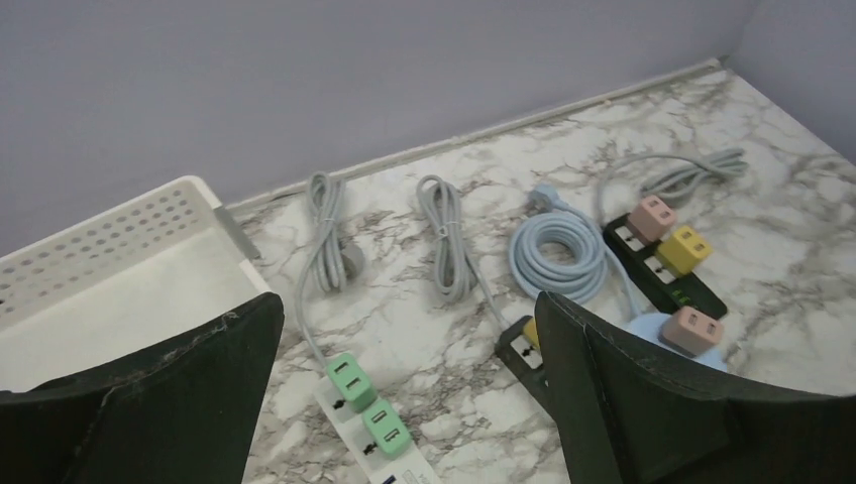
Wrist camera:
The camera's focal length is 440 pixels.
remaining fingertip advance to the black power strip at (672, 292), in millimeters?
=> 189 mm more.
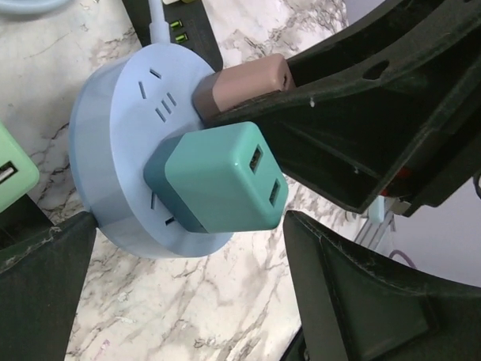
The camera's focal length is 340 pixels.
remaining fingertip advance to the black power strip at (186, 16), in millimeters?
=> 171 mm more.
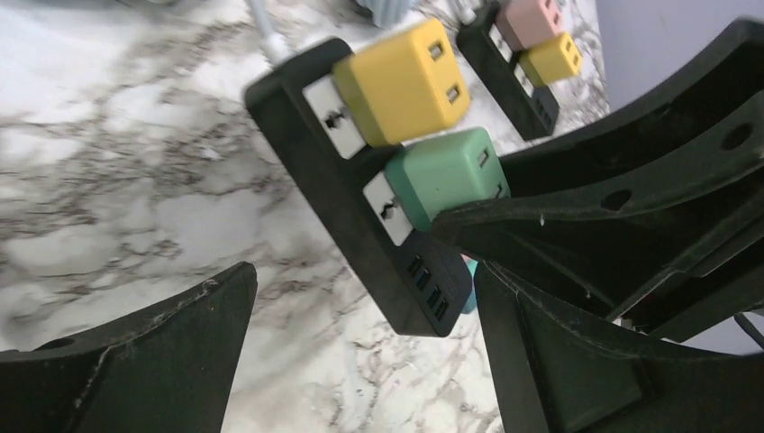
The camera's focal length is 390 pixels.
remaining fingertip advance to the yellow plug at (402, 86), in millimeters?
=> 57 mm more.
